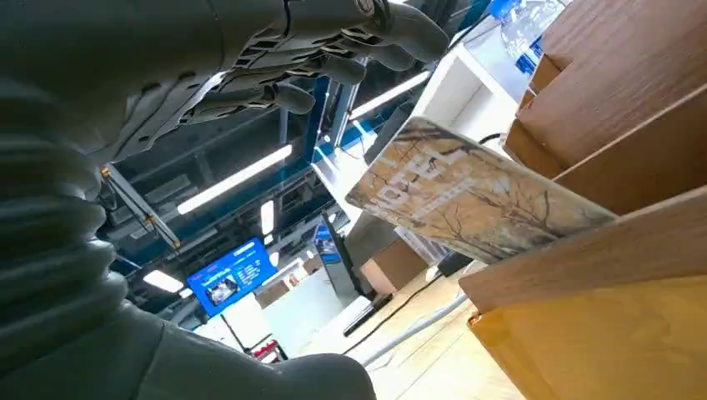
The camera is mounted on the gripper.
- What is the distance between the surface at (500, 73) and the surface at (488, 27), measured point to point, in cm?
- About 5.9 cm.
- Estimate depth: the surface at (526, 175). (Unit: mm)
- 82 mm.
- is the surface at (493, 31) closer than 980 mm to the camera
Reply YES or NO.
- YES
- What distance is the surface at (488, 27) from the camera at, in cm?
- Maybe 42.4 cm.
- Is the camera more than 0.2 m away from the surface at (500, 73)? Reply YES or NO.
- YES
